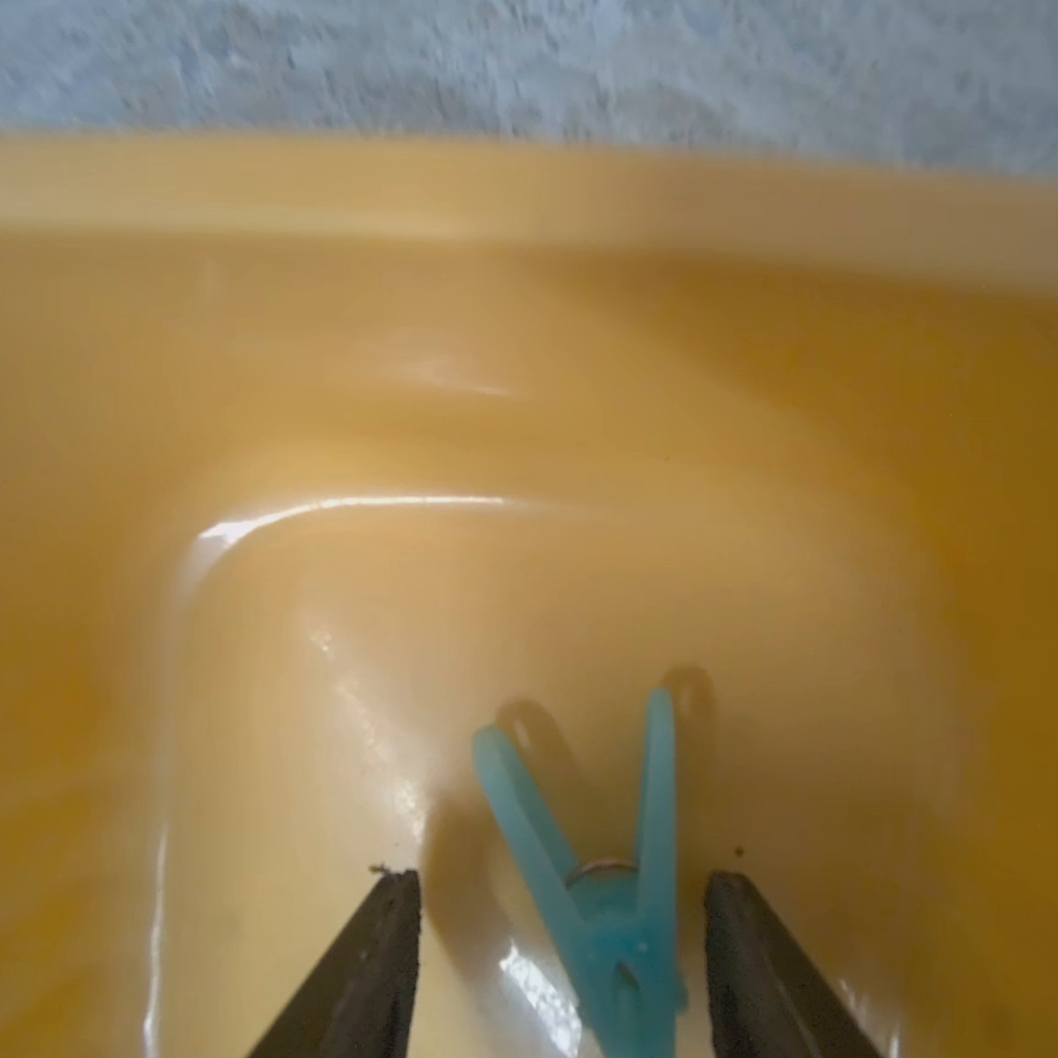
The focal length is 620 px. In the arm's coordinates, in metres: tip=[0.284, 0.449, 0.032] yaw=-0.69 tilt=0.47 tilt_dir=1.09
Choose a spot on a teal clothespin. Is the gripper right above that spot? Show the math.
Teal clothespin: at (612, 916)
Going straight down, the gripper lands at: (565, 895)
Offset right in the picture ≈ 0.008 m
Offset up in the picture ≈ -0.003 m
Picture right, in the arm's axes = (cos(yaw), sin(yaw)) = (cos(-0.69), sin(-0.69)) = (0.771, -0.637)
Picture up, in the arm's axes = (-sin(yaw), cos(yaw)) = (0.637, 0.771)
Move = offset right × picture right + offset up × picture up = 0.008 × (0.771, -0.637) + (-0.003) × (0.637, 0.771) = (0.004, -0.007) m
Target = tip + move = (0.284, 0.449) + (0.004, -0.007) = (0.288, 0.442) m
Distance to move = √(0.004² + (-0.007)²) = 0.008 m
Lined up (within 0.02 m)? 0.008 < 0.02, so yes
